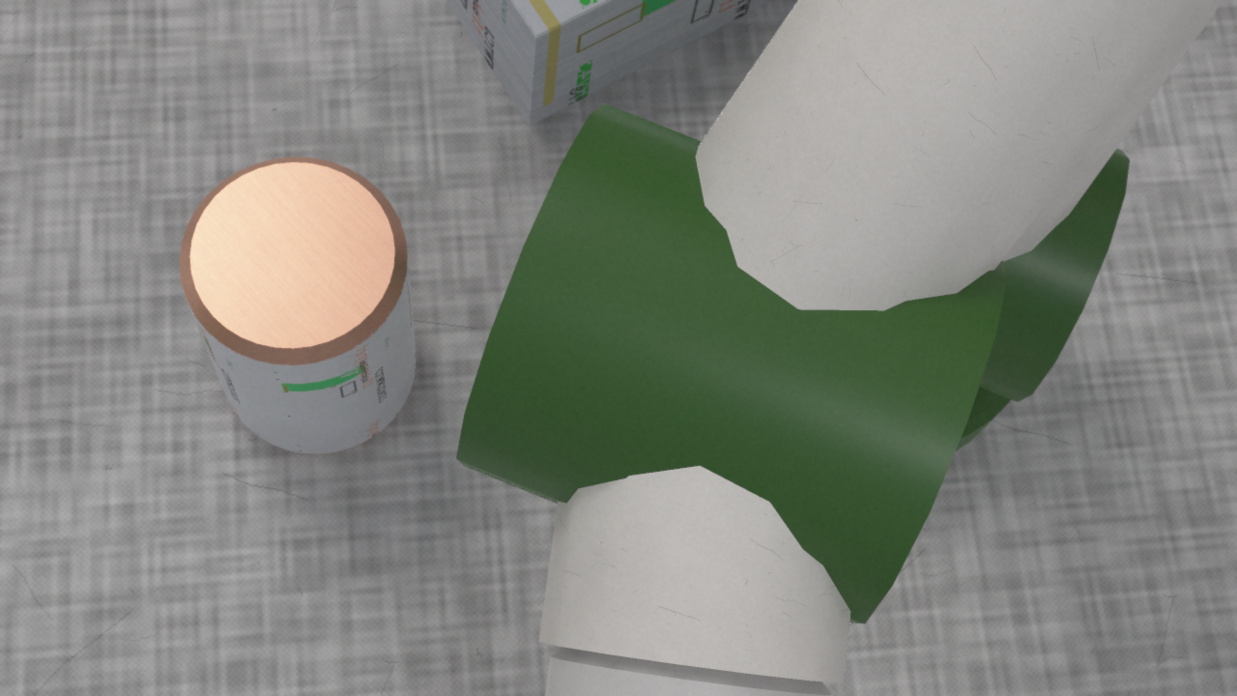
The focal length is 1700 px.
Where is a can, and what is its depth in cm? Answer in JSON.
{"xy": [302, 302], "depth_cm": 54.8}
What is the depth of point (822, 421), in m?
0.356
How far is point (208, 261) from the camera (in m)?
0.550
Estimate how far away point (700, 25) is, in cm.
70.9
